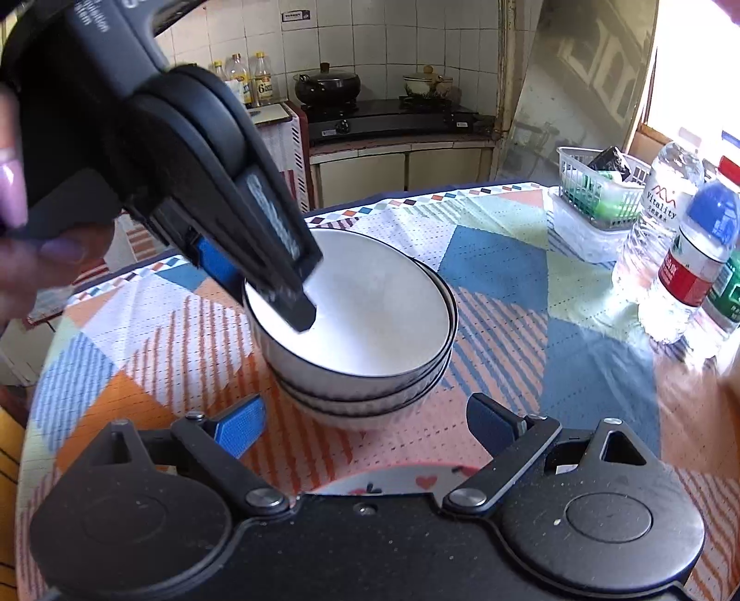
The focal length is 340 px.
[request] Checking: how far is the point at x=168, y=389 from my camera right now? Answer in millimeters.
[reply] approx. 270 mm
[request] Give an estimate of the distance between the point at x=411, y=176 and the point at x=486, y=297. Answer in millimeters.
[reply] approx. 1044 mm
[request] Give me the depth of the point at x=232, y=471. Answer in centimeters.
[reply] approx. 6.5 cm
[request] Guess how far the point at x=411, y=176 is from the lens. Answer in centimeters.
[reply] approx. 122.9 cm
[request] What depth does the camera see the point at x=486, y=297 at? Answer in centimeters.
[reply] approx. 33.2 cm
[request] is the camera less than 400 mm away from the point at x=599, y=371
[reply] yes
